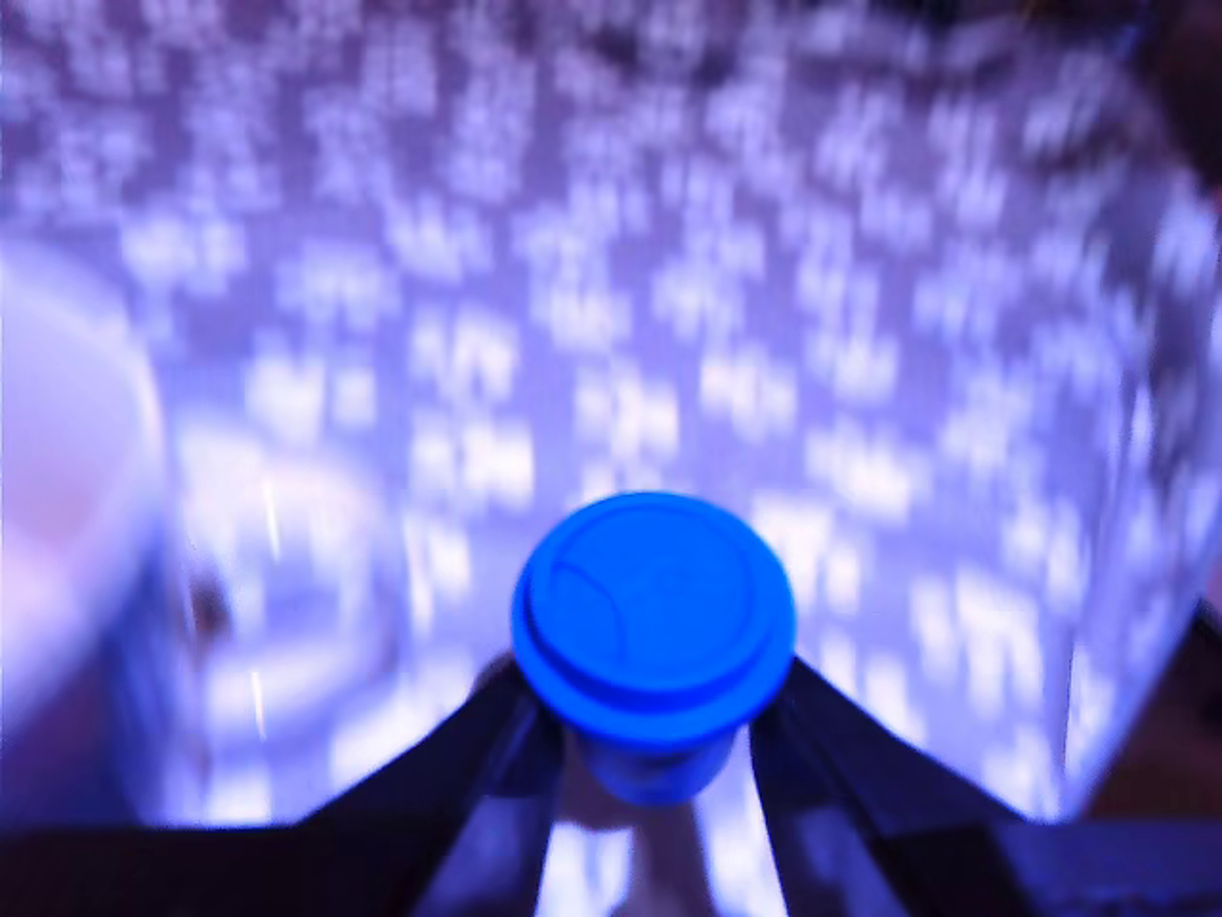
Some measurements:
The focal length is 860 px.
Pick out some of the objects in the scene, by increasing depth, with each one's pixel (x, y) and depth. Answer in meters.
clear glass: [296, 614], 0.175 m
patterned tablecloth: [936, 319], 0.308 m

